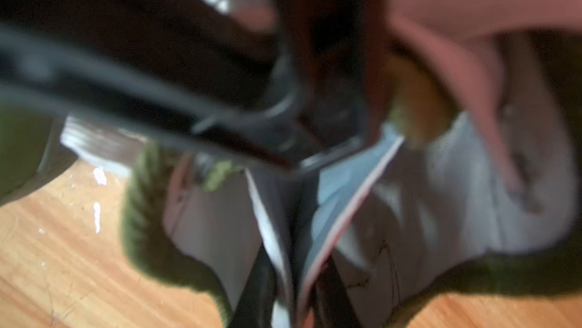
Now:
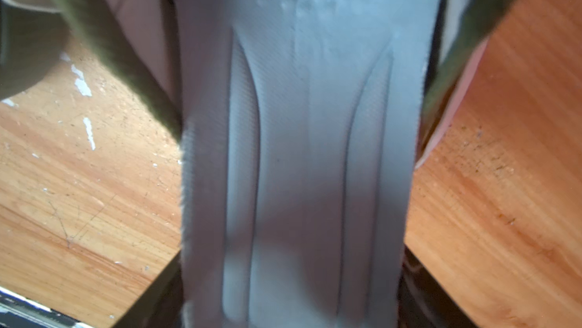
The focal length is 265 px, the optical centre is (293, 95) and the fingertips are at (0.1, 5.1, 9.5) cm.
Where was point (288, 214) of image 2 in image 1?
out of view
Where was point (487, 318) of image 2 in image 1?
out of view
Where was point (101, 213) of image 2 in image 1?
[92, 293]
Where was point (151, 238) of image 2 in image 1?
[135, 325]
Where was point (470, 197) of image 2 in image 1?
[455, 319]
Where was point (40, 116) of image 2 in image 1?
[54, 197]
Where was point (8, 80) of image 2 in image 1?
[39, 181]
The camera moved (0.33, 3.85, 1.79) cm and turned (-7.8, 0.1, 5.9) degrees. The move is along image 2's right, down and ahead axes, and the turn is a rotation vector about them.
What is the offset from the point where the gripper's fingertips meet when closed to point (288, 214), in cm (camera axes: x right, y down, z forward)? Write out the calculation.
Same point in image 1: out of view, so can't triangulate
Estimated depth ≈ 6.7 cm
Right of the camera ≈ -0.1 cm
Down from the camera ≈ 2.8 cm
Offset = (right, down, depth) - fingertips = (-0.1, 2.8, 6.7) - (0.1, 5.1, 9.5) = (-0.2, -2.3, -2.8) cm
Would closing now pinch that exact spot? no
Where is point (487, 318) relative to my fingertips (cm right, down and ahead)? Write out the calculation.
Same point in image 1: out of view, so can't triangulate
Estimated depth ≈ 20.7 cm
Right of the camera ≈ 15.2 cm
Down from the camera ≈ 16.3 cm
Offset = (right, down, depth) - fingertips = (15.2, 16.3, 20.7) - (0.1, 5.1, 9.5) = (15.1, 11.2, 11.2) cm
Would closing now pinch that exact spot? no
